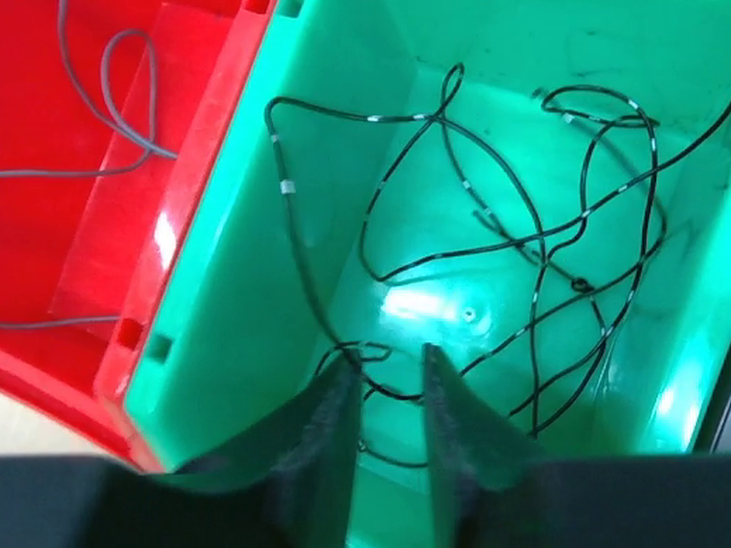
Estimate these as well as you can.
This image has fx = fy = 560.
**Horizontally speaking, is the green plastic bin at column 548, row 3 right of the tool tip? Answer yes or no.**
yes

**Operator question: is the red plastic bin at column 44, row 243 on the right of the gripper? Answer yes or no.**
no

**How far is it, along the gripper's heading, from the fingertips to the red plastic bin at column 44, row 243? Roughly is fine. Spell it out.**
eight centimetres

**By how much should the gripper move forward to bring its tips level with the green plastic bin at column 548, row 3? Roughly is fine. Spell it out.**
six centimetres

